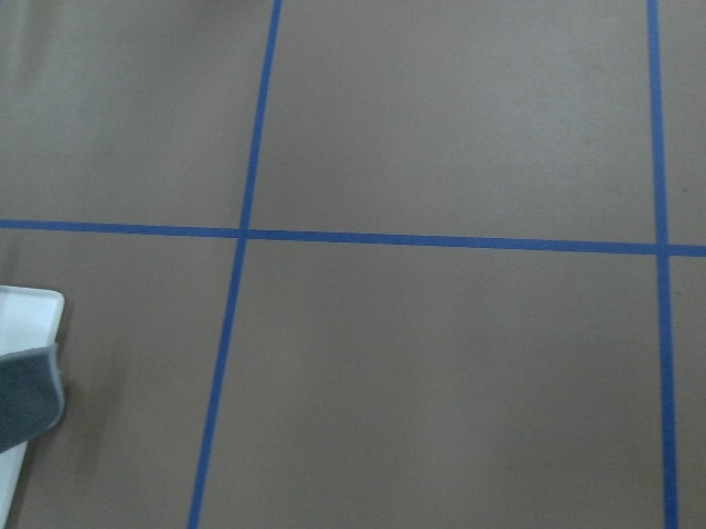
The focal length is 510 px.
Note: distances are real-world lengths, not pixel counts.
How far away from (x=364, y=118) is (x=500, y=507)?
0.388 meters

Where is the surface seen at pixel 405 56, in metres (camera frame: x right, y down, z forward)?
(0.055, -0.221, 0.547)

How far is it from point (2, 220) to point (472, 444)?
564 mm

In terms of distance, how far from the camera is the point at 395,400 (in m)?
0.456

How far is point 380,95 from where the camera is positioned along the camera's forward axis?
0.540m

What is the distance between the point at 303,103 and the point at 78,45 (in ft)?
1.032

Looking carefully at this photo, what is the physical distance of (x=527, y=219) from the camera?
18.79 inches

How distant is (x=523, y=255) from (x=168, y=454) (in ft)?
1.246

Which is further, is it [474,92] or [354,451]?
[474,92]

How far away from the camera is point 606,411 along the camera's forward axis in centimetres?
42.4

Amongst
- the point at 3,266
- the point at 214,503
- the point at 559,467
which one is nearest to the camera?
the point at 559,467

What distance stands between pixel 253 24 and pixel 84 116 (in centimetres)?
22.7

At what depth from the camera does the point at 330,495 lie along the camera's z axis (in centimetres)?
44.4

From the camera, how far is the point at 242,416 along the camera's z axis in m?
0.476

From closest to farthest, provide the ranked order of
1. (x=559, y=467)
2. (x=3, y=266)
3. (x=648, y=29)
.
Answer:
(x=559, y=467), (x=648, y=29), (x=3, y=266)

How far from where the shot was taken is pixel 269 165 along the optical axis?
1.775 feet

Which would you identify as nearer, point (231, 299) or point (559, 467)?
point (559, 467)

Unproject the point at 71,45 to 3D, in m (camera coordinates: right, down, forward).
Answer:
(-0.354, -0.272, 0.636)

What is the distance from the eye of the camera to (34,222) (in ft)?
1.888

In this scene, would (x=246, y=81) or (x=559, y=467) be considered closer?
(x=559, y=467)

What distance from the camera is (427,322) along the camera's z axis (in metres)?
0.469

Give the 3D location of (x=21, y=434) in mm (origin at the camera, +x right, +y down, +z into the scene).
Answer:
(-296, 153, 452)

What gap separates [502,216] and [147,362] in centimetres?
37.5
